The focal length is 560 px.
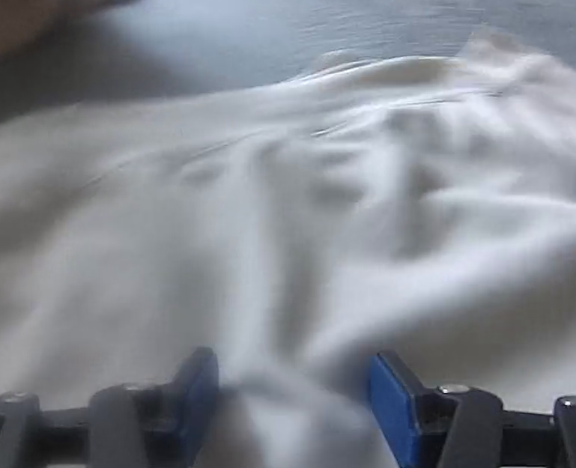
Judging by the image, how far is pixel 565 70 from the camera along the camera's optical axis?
35.1cm

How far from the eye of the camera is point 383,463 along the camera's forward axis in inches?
5.14

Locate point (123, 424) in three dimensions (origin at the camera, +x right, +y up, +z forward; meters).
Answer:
(-0.028, -0.032, 0.087)

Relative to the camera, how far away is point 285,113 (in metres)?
0.29

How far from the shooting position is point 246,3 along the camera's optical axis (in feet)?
1.68

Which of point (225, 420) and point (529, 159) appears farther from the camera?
point (529, 159)

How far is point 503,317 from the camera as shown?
16.5 centimetres

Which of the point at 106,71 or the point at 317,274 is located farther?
the point at 106,71

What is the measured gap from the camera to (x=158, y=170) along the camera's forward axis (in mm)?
239

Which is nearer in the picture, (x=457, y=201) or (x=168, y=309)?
(x=168, y=309)

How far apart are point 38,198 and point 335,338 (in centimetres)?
14.6

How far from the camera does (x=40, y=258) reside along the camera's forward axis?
0.20m

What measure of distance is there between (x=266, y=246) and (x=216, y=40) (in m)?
0.29

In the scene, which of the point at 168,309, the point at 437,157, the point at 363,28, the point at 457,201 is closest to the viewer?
the point at 168,309

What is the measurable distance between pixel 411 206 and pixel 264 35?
28.5cm

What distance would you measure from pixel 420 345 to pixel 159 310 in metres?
0.08

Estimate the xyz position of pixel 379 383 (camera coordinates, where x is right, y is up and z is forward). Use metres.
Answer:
(0.022, -0.035, 0.127)

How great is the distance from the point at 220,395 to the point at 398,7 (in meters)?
0.48

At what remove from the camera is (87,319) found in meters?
0.17

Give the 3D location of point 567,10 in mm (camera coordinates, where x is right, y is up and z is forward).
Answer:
(362, 290, 613)

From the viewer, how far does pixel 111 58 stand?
1.295 ft

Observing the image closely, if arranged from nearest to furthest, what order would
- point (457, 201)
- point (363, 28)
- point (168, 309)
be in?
point (168, 309) → point (457, 201) → point (363, 28)

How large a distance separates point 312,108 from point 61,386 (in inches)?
8.25
